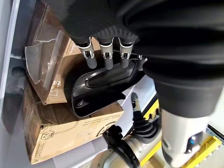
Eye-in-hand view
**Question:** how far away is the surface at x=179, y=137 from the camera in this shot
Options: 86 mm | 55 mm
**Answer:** 86 mm

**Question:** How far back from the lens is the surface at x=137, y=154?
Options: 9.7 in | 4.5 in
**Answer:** 9.7 in

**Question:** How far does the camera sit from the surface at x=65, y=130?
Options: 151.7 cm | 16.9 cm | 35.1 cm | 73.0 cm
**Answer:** 35.1 cm

